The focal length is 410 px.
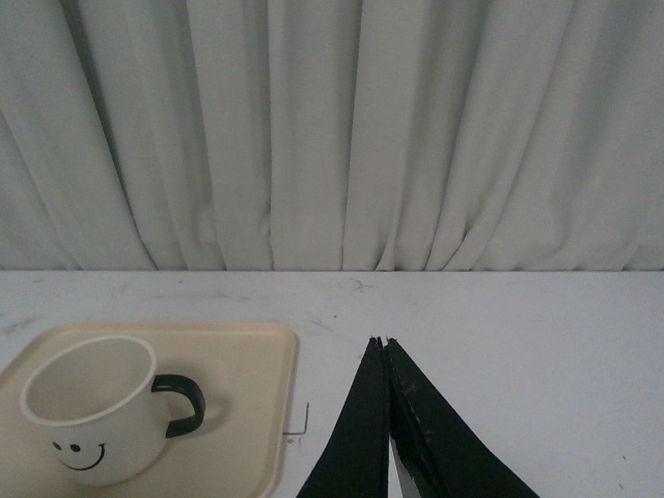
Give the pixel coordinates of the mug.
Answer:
[97, 410]

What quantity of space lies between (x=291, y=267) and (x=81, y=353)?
1.006ft

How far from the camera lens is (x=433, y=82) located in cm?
46.4

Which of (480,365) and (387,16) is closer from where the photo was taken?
(387,16)

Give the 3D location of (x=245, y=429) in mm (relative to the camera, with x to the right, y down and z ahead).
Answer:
(-82, 164, 386)

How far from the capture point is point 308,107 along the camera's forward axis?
465mm

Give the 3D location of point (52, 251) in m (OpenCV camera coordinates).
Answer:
(-0.410, -0.004, 0.600)

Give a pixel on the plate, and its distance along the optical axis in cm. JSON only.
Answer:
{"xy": [250, 375], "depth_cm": 44.5}

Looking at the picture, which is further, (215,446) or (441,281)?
(441,281)

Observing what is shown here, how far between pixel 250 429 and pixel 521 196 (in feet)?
1.392

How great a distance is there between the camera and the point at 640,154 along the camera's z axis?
0.495 meters

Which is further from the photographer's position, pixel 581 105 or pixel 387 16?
pixel 581 105

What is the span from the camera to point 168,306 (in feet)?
1.804

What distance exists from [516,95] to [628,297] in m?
0.340

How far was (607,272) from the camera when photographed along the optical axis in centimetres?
62.8

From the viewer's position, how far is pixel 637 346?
0.488m

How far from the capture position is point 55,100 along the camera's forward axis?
45.9cm

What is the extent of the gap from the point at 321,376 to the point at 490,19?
40.3 centimetres

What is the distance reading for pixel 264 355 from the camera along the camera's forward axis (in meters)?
0.471
